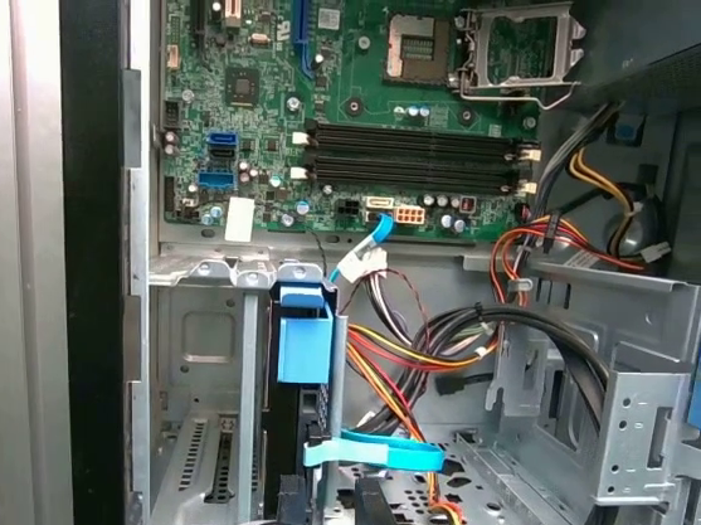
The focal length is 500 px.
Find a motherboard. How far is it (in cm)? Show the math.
Position in the image: (316, 112)
Edges: (160, 121), (536, 121)
Size in pixels = 536 - 160 = 376 px
Actual size ≈ 24.3 cm
Depth = focal length * actual size / size in pixels = 500 * 24.3 / 376 = 32.3 cm
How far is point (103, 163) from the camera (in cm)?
16.2
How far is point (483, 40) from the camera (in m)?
0.311
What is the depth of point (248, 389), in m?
0.201
